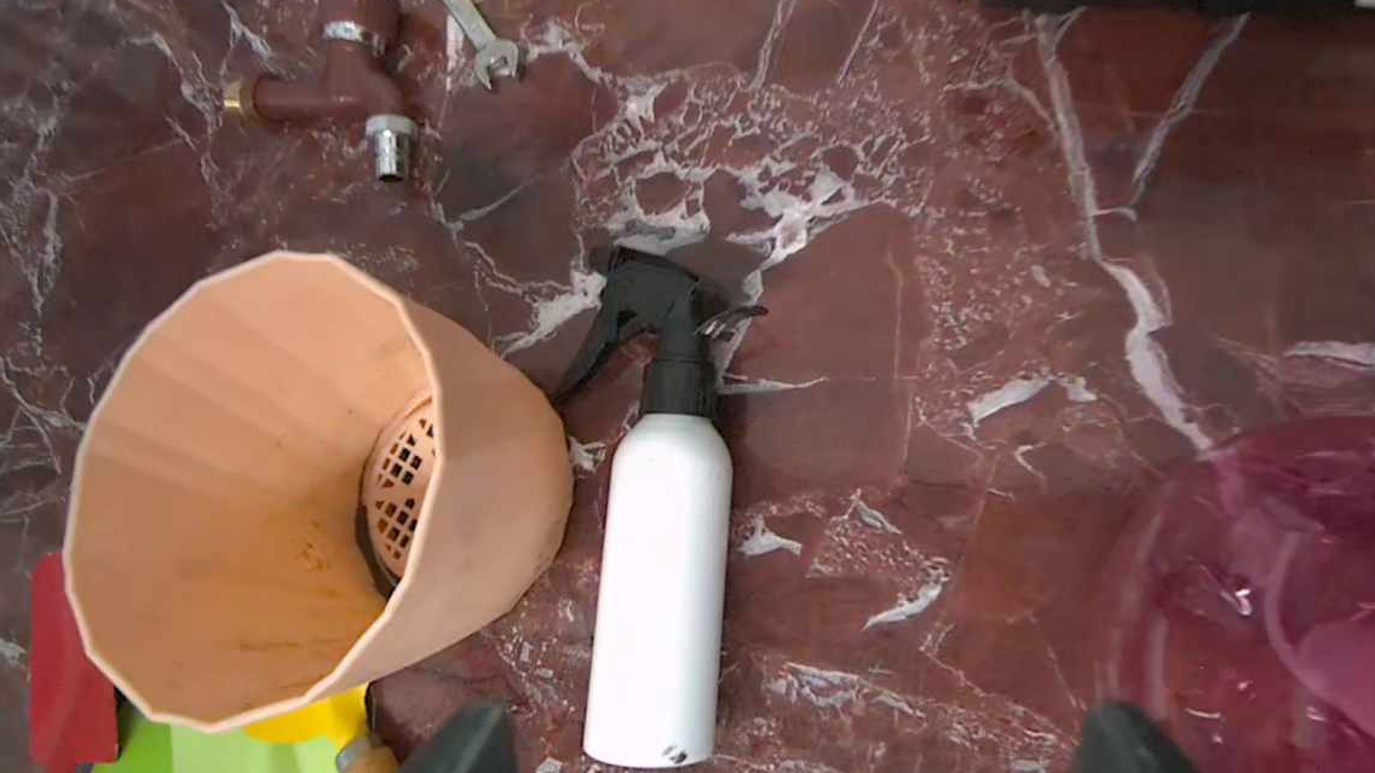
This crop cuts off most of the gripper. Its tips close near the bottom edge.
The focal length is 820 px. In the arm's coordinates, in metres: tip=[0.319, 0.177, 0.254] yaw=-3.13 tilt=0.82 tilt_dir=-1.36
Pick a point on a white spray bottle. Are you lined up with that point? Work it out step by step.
White spray bottle: at (661, 536)
Spot straight below the gripper: (921, 636)
Offset right in the picture ≈ -0.092 m
Offset up in the picture ≈ 0.033 m
Picture right, in the arm's axes = (cos(yaw), sin(yaw)) = (cos(-3.13), sin(-3.13)) = (-1.000, -0.012)
Picture up, in the arm's axes = (-sin(yaw), cos(yaw)) = (0.012, -1.000)
Move = offset right × picture right + offset up × picture up = -0.092 × (-1.000, -0.012) + 0.033 × (0.012, -1.000) = (0.092, -0.032) m
New position = tip + move = (0.319, 0.177) + (0.092, -0.032) = (0.411, 0.145) m
Length of the move = √(0.092² + (-0.032)²) = 0.097 m
Lined up (within 0.02 m)? 0.097 ≥ 0.02, so no
